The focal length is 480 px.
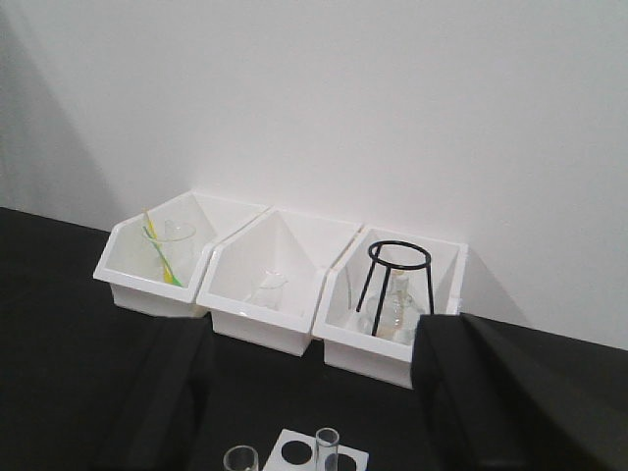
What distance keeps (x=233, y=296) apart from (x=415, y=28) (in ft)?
1.45

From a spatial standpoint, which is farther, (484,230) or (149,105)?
(149,105)

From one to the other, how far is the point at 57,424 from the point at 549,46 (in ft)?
2.30

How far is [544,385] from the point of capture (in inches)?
3.25

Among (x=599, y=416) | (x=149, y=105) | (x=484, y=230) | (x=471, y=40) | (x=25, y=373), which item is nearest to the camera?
(x=599, y=416)

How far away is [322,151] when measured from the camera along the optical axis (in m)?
0.75

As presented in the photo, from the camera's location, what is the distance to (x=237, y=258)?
685mm

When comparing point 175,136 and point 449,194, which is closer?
point 449,194

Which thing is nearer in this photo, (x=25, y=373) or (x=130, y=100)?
(x=25, y=373)

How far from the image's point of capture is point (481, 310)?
2.453 ft

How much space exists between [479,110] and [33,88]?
778mm

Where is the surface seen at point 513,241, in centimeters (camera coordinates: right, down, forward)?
(28.5, 3.0, 69.8)

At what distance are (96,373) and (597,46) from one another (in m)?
0.71

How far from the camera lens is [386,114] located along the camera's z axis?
700 millimetres

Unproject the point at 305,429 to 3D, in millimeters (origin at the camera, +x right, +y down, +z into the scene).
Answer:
(-9, 218, 511)

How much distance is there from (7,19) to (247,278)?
0.65 meters

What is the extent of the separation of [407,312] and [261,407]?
23.0 centimetres

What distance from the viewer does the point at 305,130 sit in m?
0.75

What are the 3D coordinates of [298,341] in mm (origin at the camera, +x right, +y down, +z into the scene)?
(-19, 151, 608)

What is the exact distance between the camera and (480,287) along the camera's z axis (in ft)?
2.41

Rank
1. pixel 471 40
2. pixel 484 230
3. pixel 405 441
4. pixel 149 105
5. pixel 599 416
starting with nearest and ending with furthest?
pixel 599 416 → pixel 405 441 → pixel 471 40 → pixel 484 230 → pixel 149 105

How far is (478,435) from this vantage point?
0.08 metres

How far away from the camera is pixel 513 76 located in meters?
0.63
